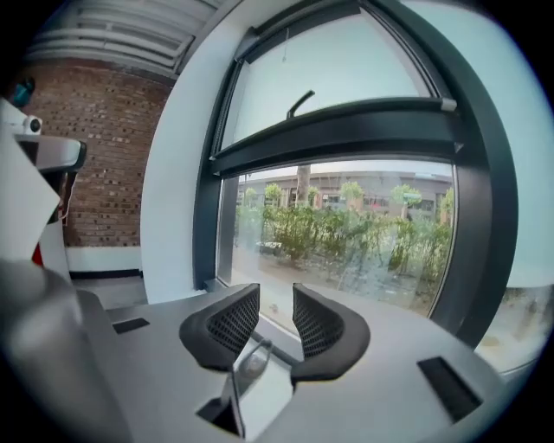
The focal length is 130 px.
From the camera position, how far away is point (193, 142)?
21.73 inches

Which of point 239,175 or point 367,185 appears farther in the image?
point 239,175

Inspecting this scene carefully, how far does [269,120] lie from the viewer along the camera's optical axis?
397 millimetres

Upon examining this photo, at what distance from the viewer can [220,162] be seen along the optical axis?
0.550 m

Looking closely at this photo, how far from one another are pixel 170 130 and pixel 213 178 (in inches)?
13.07

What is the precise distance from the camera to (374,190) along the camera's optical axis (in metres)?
0.259

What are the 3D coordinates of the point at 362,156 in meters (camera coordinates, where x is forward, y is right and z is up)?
(0.261, 0.203, 0.149)

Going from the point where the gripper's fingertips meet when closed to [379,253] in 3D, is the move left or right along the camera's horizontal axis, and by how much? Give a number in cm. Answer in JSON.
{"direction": "right", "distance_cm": 24.1}

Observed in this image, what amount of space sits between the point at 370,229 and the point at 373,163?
15.8cm

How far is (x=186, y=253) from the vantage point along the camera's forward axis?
1.918 feet

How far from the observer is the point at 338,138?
24.6 centimetres

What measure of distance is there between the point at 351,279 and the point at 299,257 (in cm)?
16.0

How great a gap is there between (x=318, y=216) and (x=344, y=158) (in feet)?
0.550

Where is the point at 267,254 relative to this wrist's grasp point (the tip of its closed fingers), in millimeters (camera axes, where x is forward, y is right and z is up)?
(361, -27, -78)

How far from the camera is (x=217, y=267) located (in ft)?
2.243

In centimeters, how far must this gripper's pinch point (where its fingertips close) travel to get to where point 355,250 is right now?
26.6

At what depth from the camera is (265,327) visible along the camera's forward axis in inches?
15.39

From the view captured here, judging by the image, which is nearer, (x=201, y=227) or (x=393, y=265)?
(x=393, y=265)

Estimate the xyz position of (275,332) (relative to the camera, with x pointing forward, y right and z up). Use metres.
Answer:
(0.369, -0.002, -0.394)

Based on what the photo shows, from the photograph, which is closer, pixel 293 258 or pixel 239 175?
pixel 293 258

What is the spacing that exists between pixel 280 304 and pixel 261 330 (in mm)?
116

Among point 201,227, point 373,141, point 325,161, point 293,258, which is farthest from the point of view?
point 201,227

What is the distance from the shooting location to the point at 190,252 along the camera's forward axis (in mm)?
603

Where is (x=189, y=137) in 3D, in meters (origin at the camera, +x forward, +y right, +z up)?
(0.529, -0.443, 0.417)

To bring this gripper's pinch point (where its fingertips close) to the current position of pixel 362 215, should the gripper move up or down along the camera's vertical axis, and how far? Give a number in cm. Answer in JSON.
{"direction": "up", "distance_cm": 6.0}

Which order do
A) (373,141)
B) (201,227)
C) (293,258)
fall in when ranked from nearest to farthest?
1. (373,141)
2. (293,258)
3. (201,227)

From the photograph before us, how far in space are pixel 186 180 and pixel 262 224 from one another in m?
0.450
